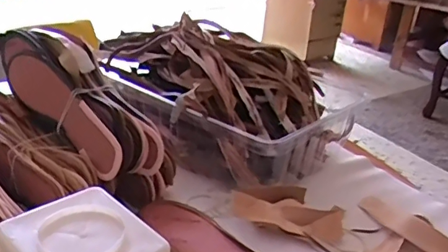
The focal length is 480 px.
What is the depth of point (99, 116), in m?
0.562
